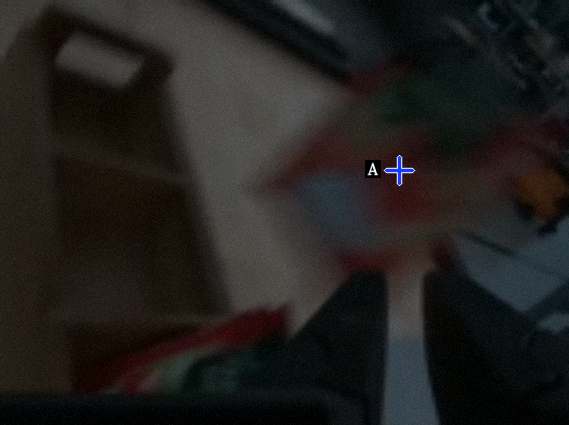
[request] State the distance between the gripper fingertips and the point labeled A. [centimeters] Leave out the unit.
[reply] 7.1
